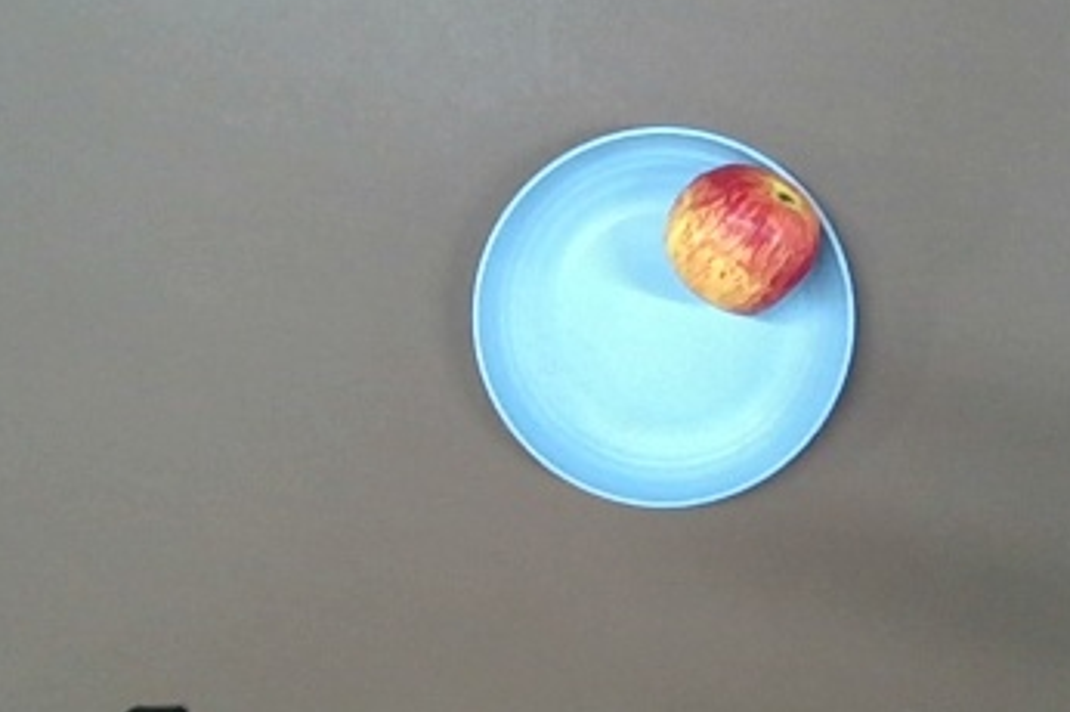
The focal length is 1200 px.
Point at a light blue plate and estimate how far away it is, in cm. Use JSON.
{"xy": [613, 369], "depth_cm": 65.0}
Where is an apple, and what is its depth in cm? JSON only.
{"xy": [743, 236], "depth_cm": 56.4}
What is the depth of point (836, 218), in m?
0.64
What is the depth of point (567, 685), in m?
0.69
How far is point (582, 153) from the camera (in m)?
0.62
